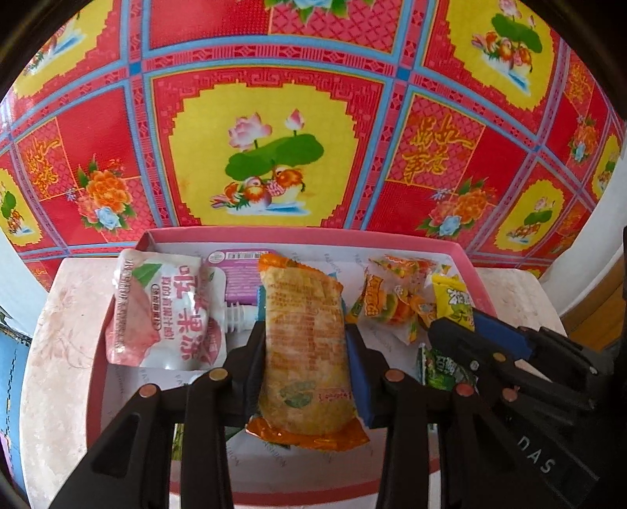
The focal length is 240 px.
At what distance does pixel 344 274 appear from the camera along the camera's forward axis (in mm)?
193

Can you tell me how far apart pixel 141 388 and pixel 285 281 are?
8.3cm

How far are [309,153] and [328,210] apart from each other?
0.156 ft

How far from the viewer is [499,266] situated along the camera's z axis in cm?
24.7

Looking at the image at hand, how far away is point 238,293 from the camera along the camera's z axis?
151 mm

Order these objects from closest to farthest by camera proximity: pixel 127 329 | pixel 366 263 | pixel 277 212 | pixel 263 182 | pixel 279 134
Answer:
pixel 127 329 → pixel 279 134 → pixel 263 182 → pixel 277 212 → pixel 366 263

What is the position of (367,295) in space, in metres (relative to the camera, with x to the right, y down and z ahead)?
(0.043, 0.019, 0.158)

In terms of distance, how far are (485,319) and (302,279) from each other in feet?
0.385

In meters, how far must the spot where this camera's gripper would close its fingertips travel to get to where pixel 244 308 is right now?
0.041

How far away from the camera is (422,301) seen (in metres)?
0.160

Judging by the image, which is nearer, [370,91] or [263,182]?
[370,91]

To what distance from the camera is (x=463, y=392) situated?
6.1cm

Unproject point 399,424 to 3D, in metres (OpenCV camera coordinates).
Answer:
(0.028, 0.046, 0.054)

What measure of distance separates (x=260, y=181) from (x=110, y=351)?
13.7 centimetres

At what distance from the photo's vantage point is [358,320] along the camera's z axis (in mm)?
155

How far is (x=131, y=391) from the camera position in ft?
0.364

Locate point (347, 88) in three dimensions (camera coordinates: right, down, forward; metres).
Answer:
(0.023, -0.096, 0.101)

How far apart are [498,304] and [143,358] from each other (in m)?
0.314

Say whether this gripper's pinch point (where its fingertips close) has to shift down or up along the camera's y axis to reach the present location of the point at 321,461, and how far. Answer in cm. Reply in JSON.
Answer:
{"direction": "down", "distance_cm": 7.9}

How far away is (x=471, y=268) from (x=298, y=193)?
0.165 meters

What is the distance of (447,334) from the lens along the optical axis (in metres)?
0.108

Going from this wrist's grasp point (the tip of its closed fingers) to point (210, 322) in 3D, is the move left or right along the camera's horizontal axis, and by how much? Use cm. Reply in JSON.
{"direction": "left", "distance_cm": 5.5}

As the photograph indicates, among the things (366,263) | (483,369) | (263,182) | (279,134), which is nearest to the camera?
(483,369)

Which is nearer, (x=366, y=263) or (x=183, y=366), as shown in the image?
(x=183, y=366)

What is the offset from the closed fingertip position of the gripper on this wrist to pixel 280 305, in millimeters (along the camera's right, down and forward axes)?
(-10, -17, -20)

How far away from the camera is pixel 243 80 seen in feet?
0.306

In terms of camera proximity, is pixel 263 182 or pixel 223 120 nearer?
pixel 223 120
